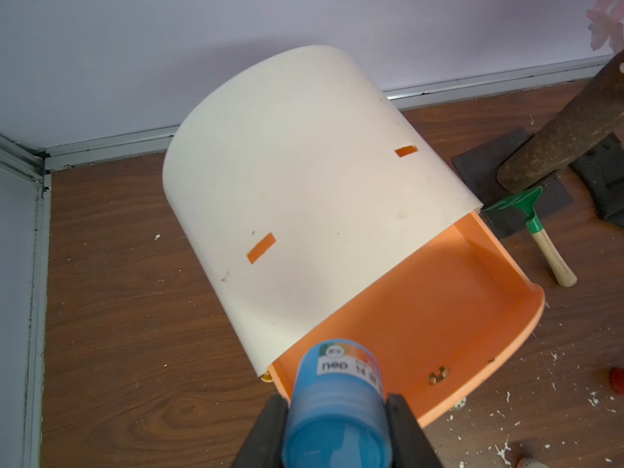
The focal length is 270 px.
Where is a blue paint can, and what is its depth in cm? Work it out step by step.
Pixel: (337, 434)
Opposite edges: (290, 403), (384, 403)
Size in the image = 384 - 290 = 94 px
Physical size ≈ 2.8 cm
Depth = focal length × physical size / size in the image = 270 × 2.8 / 94 = 8.0 cm
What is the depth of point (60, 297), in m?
0.398
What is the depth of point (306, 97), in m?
0.192
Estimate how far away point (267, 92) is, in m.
0.193
